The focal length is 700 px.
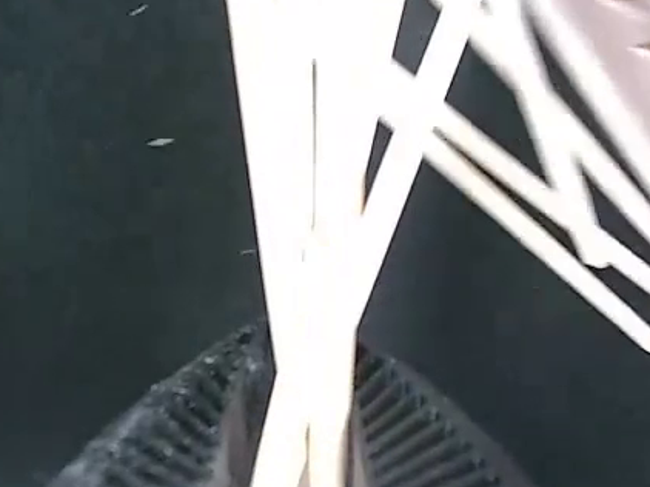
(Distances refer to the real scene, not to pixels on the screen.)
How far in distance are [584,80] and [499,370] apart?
9.2 centimetres

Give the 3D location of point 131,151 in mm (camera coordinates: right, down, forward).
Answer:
(-54, -25, 196)

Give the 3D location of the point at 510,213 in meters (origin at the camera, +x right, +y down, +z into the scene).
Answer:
(0.057, -0.009, 0.215)

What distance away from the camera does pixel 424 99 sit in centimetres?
20.8

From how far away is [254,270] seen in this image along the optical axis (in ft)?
0.669

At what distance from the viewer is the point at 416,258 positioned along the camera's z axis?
0.212 metres

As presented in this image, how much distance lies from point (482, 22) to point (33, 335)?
0.156 m

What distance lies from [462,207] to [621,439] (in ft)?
0.311

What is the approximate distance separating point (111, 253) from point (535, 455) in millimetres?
145

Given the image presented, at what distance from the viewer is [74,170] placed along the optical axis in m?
0.194

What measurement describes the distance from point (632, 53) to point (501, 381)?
0.103 meters

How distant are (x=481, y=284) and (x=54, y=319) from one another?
125 millimetres

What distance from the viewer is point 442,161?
0.690ft

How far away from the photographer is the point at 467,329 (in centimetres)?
21.6

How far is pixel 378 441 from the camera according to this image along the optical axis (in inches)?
4.14

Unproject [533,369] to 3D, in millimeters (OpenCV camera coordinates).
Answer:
(66, 40, 221)

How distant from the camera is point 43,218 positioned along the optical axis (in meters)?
0.194

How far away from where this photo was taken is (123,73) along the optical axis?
0.195m
